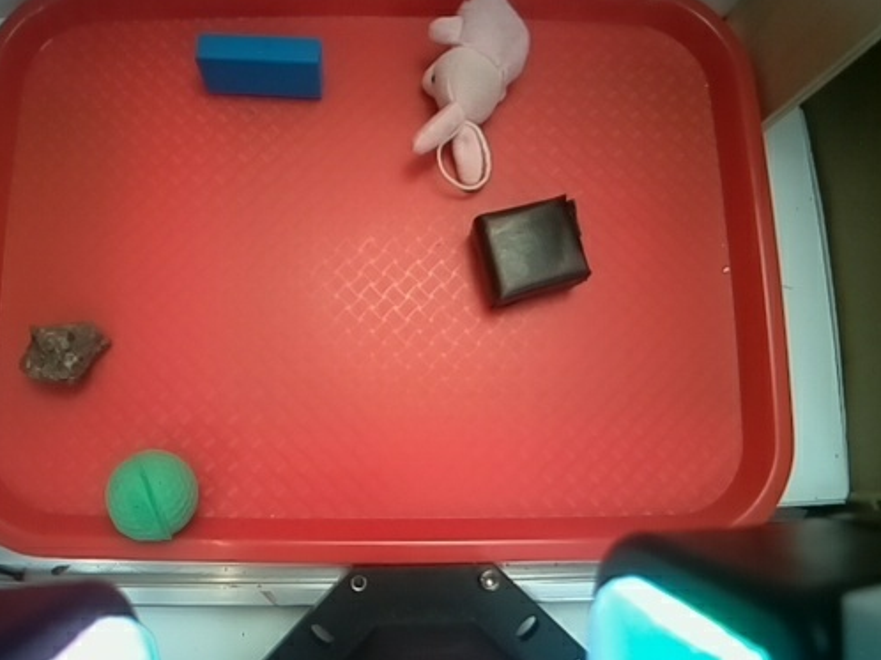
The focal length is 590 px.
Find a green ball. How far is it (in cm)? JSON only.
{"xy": [153, 494], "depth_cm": 25.5}
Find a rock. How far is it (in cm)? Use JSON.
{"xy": [62, 353], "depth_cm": 27.6}
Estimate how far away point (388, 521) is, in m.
0.29
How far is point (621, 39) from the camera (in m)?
0.31
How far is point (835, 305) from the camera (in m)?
0.31
